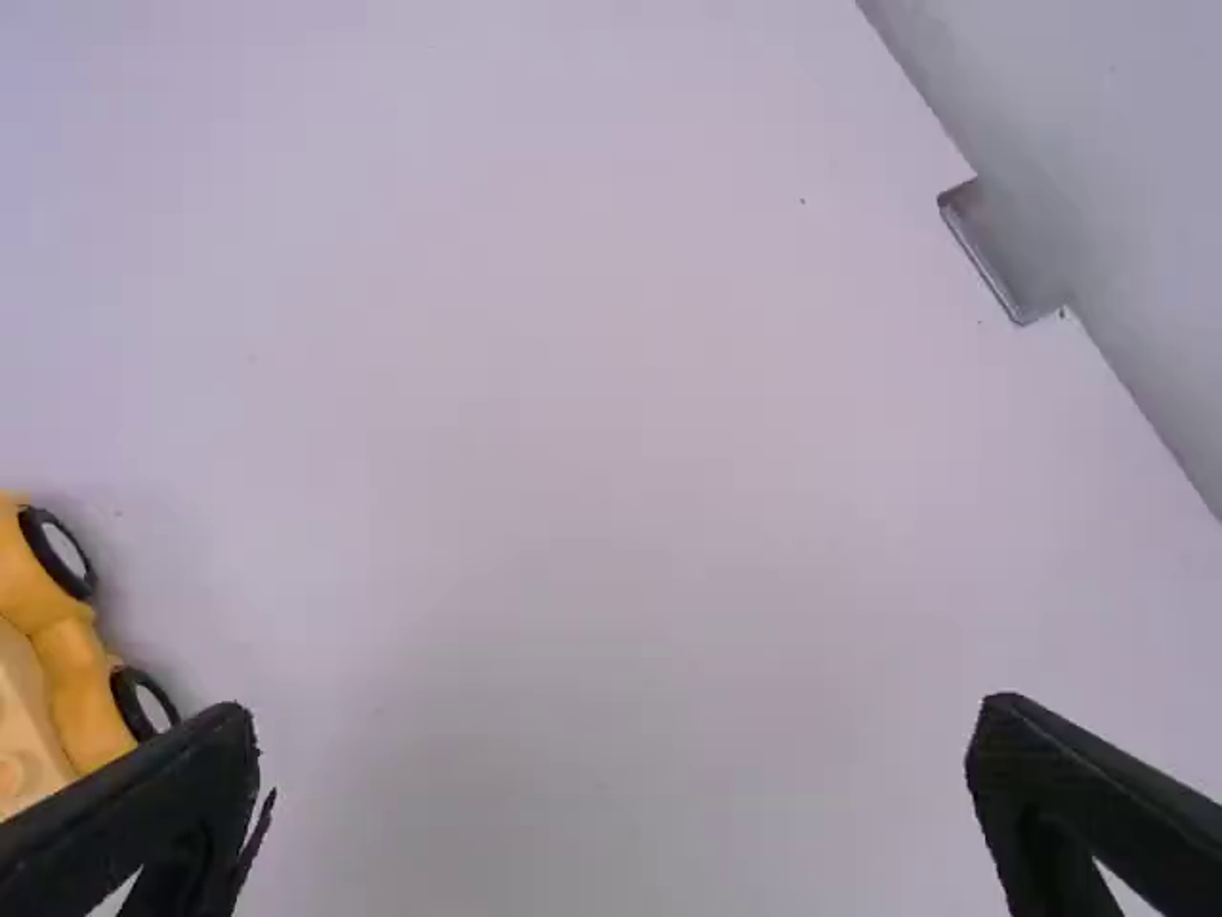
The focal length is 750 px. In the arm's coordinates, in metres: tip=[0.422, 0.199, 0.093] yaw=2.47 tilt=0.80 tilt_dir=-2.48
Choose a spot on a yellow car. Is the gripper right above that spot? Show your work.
Yellow car: pixel (73, 715)
Where the gripper would land: (513, 727)
Error right in the picture ≈ -0.102 m
Error up in the picture ≈ 0.003 m
Picture right, in the arm's axes = (cos(yaw), sin(yaw)) = (cos(2.47), sin(2.47)) = (-0.783, 0.622)
Picture up, in the arm's axes = (-sin(yaw), cos(yaw)) = (-0.622, -0.783)
Move = error right × picture right + error up × picture up = -0.102 × (-0.783, 0.622) + 0.003 × (-0.622, -0.783) = (0.078, -0.066) m
Goal = tip + move = (0.422, 0.199) + (0.078, -0.066) = (0.500, 0.133) m
Distance to move = √(0.078² + (-0.066)²) = 0.102 m
Lined up (within 0.02 m)? 0.102 ≥ 0.02, so no
